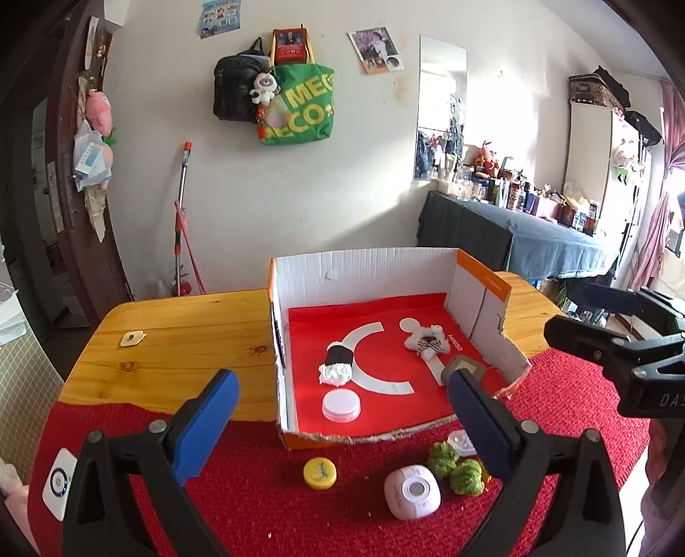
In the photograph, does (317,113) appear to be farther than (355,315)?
Yes

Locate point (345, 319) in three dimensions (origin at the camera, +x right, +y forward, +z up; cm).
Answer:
(0.4, 39.2, -3.4)

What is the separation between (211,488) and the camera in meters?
0.173

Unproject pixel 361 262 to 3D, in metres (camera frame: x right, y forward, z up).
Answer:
(0.027, 0.363, 0.047)

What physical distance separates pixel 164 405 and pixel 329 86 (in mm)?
1157

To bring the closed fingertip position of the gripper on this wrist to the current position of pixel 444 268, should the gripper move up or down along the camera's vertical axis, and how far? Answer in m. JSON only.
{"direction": "up", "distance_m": 0.080}

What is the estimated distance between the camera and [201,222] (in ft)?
3.911

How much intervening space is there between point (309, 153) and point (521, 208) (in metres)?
1.164

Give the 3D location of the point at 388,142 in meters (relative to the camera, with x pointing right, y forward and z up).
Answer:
(0.231, 1.132, 0.770)

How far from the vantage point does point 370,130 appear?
109.3 centimetres

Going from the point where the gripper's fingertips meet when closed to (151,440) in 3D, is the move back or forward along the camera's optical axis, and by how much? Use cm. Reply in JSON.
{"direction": "back", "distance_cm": 7.7}

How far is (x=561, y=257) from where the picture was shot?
829mm

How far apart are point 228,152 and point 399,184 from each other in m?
0.878

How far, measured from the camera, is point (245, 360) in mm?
328

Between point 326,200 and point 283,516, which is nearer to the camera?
point 283,516

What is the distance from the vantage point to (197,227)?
1.201 m

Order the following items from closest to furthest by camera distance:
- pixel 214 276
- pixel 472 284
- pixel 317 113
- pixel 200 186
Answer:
pixel 472 284
pixel 317 113
pixel 200 186
pixel 214 276

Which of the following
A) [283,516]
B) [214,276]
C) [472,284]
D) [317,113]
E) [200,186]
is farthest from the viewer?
[214,276]

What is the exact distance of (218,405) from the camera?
0.086 metres

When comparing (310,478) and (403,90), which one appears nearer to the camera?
(310,478)

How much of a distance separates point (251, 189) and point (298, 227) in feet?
1.036

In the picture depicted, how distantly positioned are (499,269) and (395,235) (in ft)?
2.220

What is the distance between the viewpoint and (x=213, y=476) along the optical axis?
0.605ft

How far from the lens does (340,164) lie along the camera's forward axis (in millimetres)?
1170

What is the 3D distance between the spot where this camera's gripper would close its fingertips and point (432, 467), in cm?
15.3

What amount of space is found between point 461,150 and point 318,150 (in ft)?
2.523

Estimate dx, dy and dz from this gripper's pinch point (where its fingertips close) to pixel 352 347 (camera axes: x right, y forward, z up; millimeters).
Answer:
(13, 216, -32)
